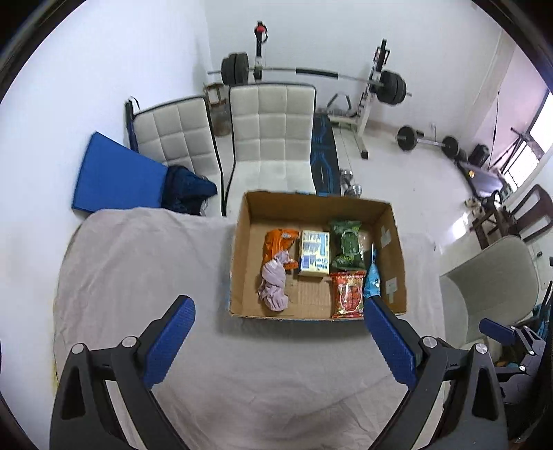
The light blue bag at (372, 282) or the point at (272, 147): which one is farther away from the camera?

the point at (272, 147)

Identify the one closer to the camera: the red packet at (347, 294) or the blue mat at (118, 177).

the red packet

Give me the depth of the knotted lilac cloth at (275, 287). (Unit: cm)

approx. 40.3 centimetres

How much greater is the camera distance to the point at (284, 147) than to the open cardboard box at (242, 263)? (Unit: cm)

approx. 62.7 centimetres

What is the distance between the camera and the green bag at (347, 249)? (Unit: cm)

approx. 44.0 centimetres

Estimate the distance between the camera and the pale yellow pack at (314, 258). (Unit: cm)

approx. 43.5 centimetres

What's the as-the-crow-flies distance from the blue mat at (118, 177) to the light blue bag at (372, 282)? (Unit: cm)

approx. 92.7 centimetres

